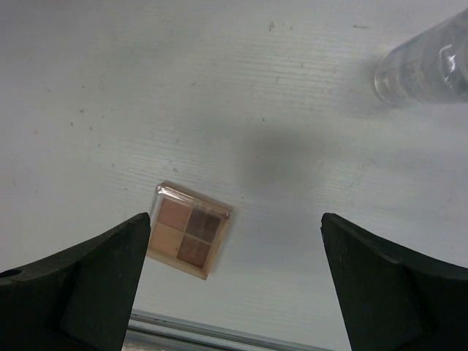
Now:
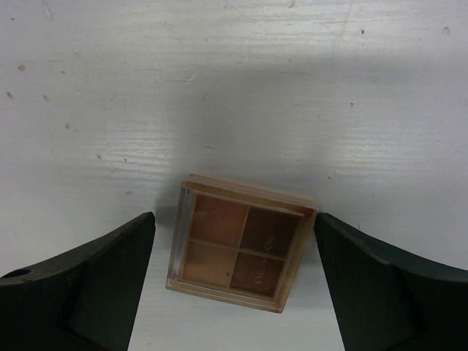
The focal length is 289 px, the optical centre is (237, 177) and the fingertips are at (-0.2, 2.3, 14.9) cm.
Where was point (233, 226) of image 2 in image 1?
[182, 218]
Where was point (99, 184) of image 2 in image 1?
[110, 181]
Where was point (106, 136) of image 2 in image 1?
[120, 154]
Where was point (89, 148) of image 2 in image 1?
[109, 159]
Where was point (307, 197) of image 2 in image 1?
[227, 207]
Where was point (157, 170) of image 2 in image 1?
[144, 178]
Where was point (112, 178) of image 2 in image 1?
[118, 179]
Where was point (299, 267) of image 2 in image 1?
[217, 250]
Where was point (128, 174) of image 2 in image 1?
[127, 178]
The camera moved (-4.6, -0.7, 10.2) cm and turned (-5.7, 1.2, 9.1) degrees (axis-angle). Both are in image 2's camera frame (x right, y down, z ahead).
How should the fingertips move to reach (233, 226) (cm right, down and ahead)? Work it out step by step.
Match in image 1: (182, 218)
Lens distortion: small
Without the rotation = (182, 218) rotated by (5.7, -1.2, -9.1) degrees = (181, 198)
Parallax in x = 181 - 233 = -52 px
Pixels from centre = 181 - 237 = -56 px
Depth = (focal length · move right - pixels from centre · move ahead) / parallax = (289 · (-4.6) - (-56) · 10.2) / (-52) = (-1329.4 - (-571.2)) / (-52) = -758.2 / (-52) = 14.6 cm
Right of the camera = (x - centre x) · depth / focal length = (233 - 237) · 14.6 / 289 = -0.2 cm
Down from the camera = (y - centre y) · depth / focal length = (226 - 177) · 14.6 / 289 = 2.5 cm
Offset = (right, down, depth) - fingertips = (-0.2, 2.5, 14.6) - (-0.2, 2.3, 14.9) = (0.0, 0.2, -0.3) cm
Is that point where the fingertips would close? yes
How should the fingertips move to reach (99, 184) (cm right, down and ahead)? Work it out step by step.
Match in image 1: (110, 181)
Lens distortion: small
Without the rotation = (110, 181) rotated by (5.7, -1.2, -9.1) degrees = (103, 173)
Parallax in y = 173 - 184 = -11 px
Pixels from centre = 173 - 177 = -4 px
Depth = (focal length · move down - pixels from centre · move ahead) / parallax = (289 · (-0.7) - (-4) · 10.2) / (-11) = (-202.3 - (-40.8)) / (-11) = -161.5 / (-11) = 14.7 cm
Right of the camera = (x - centre x) · depth / focal length = (99 - 237) · 14.7 / 289 = -7.0 cm
Down from the camera = (y - centre y) · depth / focal length = (184 - 177) · 14.7 / 289 = 0.4 cm
Offset = (right, down, depth) - fingertips = (-7.0, 0.4, 14.7) - (-0.2, 2.3, 14.9) = (-6.8, -1.9, -0.2) cm
Is that point where the fingertips would close? no
